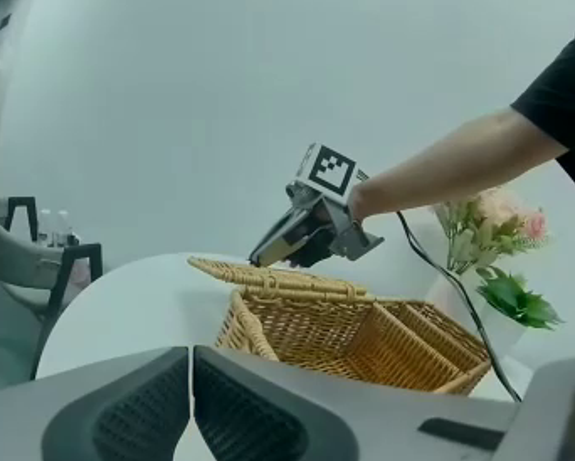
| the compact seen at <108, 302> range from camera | can't see any compact |
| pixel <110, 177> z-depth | 78 centimetres |
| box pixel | <379, 333> |
